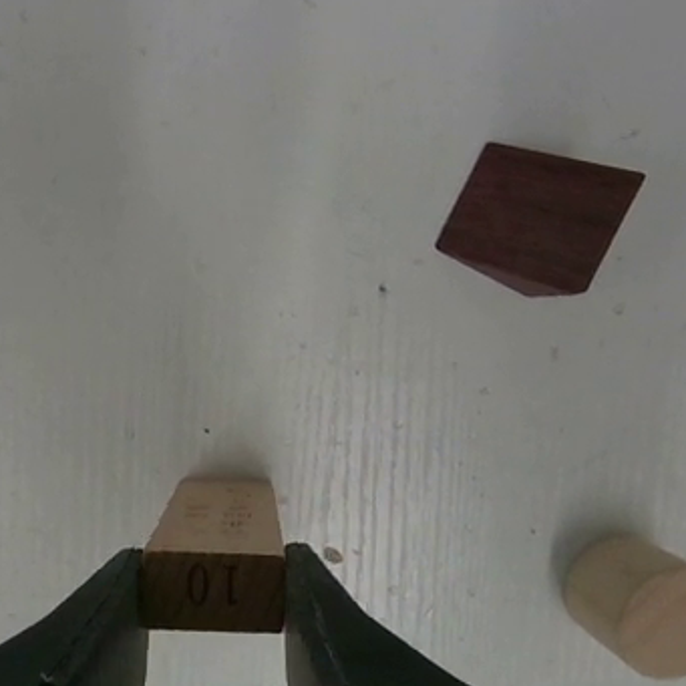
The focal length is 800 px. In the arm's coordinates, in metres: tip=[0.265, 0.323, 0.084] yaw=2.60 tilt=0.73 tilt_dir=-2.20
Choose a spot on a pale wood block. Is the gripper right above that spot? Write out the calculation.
Pale wood block: pixel (214, 552)
Where the gripper would land: (215, 565)
Gap right in the image ≈ -0.001 m
Gap up in the image ≈ 0.008 m
Image right, in the arm's axes = (cos(yaw), sin(yaw)) = (cos(2.60), sin(2.60)) = (-0.857, 0.516)
Image up, in the arm's axes = (-sin(yaw), cos(yaw)) = (-0.516, -0.857)
Move = gap right × image right + gap up × image up = -0.001 × (-0.857, 0.516) + 0.008 × (-0.516, -0.857) = (-0.003, -0.007) m
Goal = tip + move = (0.265, 0.323) + (-0.003, -0.007) = (0.262, 0.316) m
Distance to move = √((-0.003)² + (-0.007)²) = 0.008 m
Lined up (within 0.02 m)? 0.008 < 0.02, so yes
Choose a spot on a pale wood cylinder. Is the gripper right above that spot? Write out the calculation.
Pale wood cylinder: pixel (656, 608)
Where the gripper would land: (215, 565)
Gap right in the image ≈ 0.106 m
Gap up in the image ≈ -0.023 m
Image right, in the arm's axes = (cos(yaw), sin(yaw)) = (cos(2.60), sin(2.60)) = (-0.857, 0.516)
Image up, in the arm's axes = (-sin(yaw), cos(yaw)) = (-0.516, -0.857)
Move = gap right × image right + gap up × image up = 0.106 × (-0.857, 0.516) + (-0.023) × (-0.516, -0.857) = (-0.079, 0.074) m
Goal = tip + move = (0.265, 0.323) + (-0.079, 0.074) = (0.186, 0.397) m
Distance to move = √((-0.079)² + 0.074²) = 0.108 m
Lined up (within 0.02 m)? 0.108 ≥ 0.02, so no
